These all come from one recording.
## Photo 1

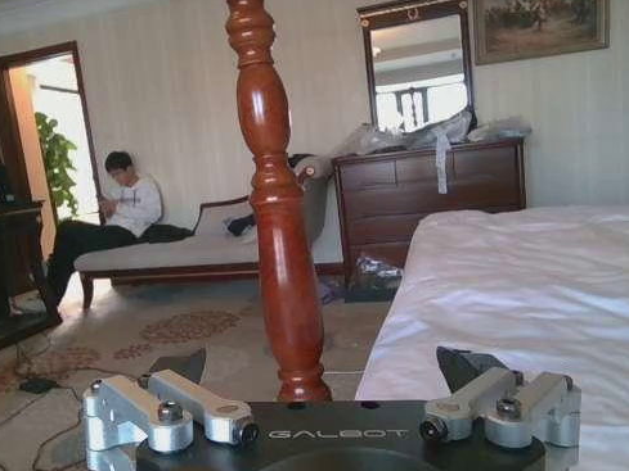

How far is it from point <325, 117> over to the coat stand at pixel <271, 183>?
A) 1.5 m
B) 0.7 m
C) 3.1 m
C

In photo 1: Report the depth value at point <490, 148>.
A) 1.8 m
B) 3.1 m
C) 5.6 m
B

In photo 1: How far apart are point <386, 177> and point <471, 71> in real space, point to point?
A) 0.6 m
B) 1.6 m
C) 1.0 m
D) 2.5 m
C

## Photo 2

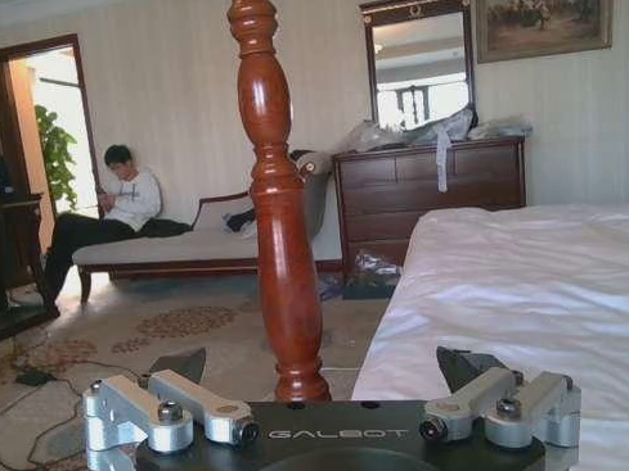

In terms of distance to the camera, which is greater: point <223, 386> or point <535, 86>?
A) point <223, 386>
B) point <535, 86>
B

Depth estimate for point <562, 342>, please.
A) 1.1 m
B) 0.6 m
B

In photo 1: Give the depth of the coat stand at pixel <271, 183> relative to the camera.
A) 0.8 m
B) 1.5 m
A

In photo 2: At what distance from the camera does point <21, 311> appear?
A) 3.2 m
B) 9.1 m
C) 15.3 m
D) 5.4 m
A

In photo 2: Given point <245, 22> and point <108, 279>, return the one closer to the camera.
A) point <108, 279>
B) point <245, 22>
B

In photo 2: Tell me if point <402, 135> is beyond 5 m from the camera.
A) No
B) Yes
A

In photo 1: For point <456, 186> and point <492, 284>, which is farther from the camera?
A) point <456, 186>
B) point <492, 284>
A

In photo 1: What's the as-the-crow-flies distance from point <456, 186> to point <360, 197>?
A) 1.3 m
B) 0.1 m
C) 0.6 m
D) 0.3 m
C

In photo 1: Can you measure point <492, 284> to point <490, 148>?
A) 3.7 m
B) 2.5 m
B

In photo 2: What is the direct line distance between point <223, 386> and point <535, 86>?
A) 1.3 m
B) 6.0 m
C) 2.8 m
C

